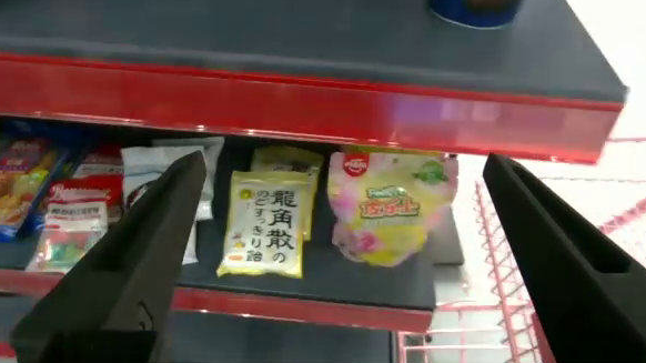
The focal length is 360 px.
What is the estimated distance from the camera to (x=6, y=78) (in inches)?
10.01

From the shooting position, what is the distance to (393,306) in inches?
22.07

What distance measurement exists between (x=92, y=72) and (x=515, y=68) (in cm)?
29.5

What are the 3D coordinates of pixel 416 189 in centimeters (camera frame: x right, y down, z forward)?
(12.7, 1.0, 49.5)

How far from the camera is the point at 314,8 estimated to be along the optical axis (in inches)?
10.87

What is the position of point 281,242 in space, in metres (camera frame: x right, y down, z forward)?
(-0.069, 0.100, 0.593)

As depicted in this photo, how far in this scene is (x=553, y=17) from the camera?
283 mm

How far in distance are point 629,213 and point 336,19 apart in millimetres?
674

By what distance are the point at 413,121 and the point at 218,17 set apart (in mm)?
163

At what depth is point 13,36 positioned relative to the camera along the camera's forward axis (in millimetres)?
241

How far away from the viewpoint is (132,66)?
24.7 centimetres

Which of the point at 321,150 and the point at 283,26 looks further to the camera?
the point at 321,150

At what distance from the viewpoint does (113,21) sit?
0.256 meters

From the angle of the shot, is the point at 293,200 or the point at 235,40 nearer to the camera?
the point at 235,40

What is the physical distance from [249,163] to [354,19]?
476 mm

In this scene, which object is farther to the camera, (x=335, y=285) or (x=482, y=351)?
(x=482, y=351)

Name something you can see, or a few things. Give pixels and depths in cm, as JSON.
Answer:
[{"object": "yellow bag", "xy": [266, 227], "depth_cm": 60.3}, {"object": "pink bag", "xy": [392, 203], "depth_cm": 50.7}]

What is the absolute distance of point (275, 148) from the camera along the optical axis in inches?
27.94
